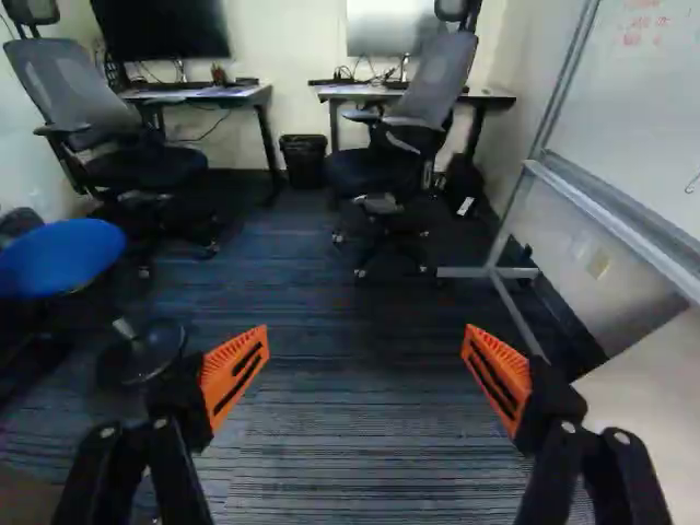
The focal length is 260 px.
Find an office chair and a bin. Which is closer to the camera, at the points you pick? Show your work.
Office chair: at (388, 143), depth ≈ 143.5 cm
Bin: at (304, 159), depth ≈ 211.1 cm
Comparison: 143.5 < 211.1
Closer: office chair
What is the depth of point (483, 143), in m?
2.03
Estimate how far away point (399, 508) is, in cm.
73.3
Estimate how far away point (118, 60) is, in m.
1.73
